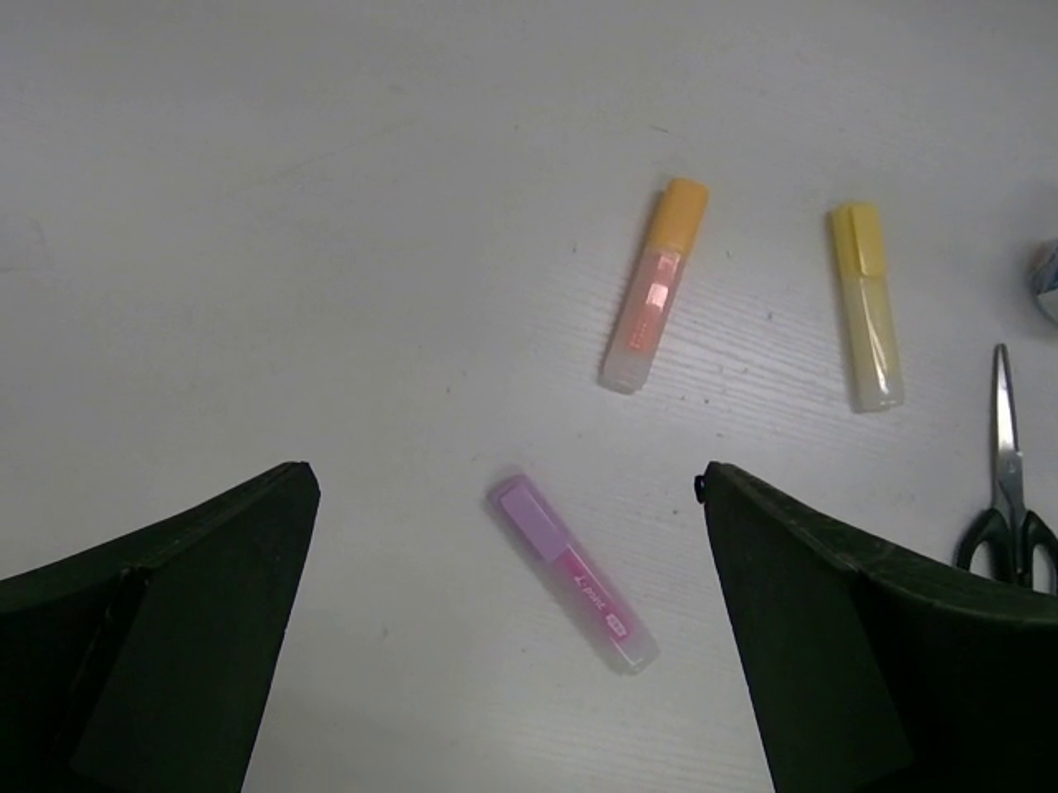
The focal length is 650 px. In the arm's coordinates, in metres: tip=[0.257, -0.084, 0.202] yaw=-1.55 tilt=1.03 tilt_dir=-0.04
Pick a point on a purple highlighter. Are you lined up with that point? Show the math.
Purple highlighter: at (516, 496)
Where the gripper would land if lowered straight down: (487, 488)
Error right in the picture ≈ 0.014 m
Error up in the picture ≈ -0.004 m
Picture right, in the arm's axes = (cos(yaw), sin(yaw)) = (cos(-1.55), sin(-1.55)) = (0.021, -1.000)
Picture up, in the arm's axes = (-sin(yaw), cos(yaw)) = (1.000, 0.021)
Move = error right × picture right + error up × picture up = 0.014 × (0.021, -1.000) + (-0.004) × (1.000, 0.021) = (-0.004, -0.014) m
Goal = tip + move = (0.257, -0.084) + (-0.004, -0.014) = (0.253, -0.098) m
Length of the move = √((-0.004)² + (-0.014)²) = 0.015 m
Lined up (within 0.02 m)? 0.015 < 0.02, so yes
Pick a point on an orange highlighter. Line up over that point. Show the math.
Orange highlighter: at (681, 207)
Where the gripper would land if lowered straight down: (487, 488)
Error right in the picture ≈ 0.103 m
Error up in the picture ≈ 0.148 m
Picture right, in the arm's axes = (cos(yaw), sin(yaw)) = (cos(-1.55), sin(-1.55)) = (0.021, -1.000)
Picture up, in the arm's axes = (-sin(yaw), cos(yaw)) = (1.000, 0.021)
Move = error right × picture right + error up × picture up = 0.103 × (0.021, -1.000) + 0.148 × (1.000, 0.021) = (0.150, -0.100) m
Goal = tip + move = (0.257, -0.084) + (0.150, -0.100) = (0.407, -0.184) m
Length of the move = √(0.150² + (-0.100)²) = 0.180 m
Lined up before moving (within 0.02 m)? 0.180 ≥ 0.02, so no
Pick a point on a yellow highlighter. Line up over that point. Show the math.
Yellow highlighter: at (853, 222)
Where the gripper would land if lowered straight down: (487, 488)
Error right in the picture ≈ 0.202 m
Error up in the picture ≈ 0.144 m
Picture right, in the arm's axes = (cos(yaw), sin(yaw)) = (cos(-1.55), sin(-1.55)) = (0.021, -1.000)
Picture up, in the arm's axes = (-sin(yaw), cos(yaw)) = (1.000, 0.021)
Move = error right × picture right + error up × picture up = 0.202 × (0.021, -1.000) + 0.144 × (1.000, 0.021) = (0.148, -0.199) m
Goal = tip + move = (0.257, -0.084) + (0.148, -0.199) = (0.405, -0.283) m
Length of the move = √(0.148² + (-0.199)²) = 0.248 m
Lined up before moving (within 0.02 m)? 0.248 ≥ 0.02, so no
